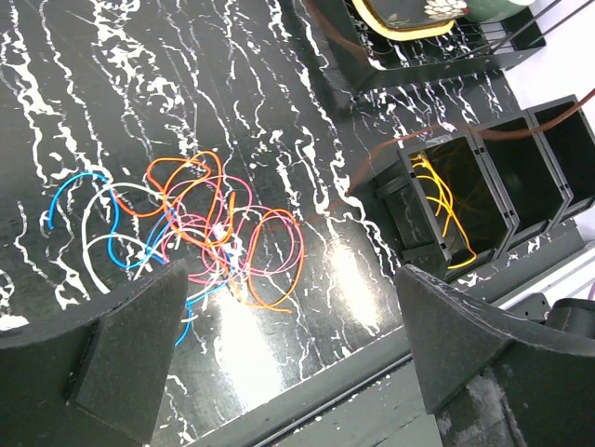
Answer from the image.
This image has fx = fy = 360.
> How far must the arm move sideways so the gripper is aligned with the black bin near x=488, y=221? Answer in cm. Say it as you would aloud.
Twenty-five centimetres to the right
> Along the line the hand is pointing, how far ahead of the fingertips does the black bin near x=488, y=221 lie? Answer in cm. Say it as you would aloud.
Twenty-four centimetres
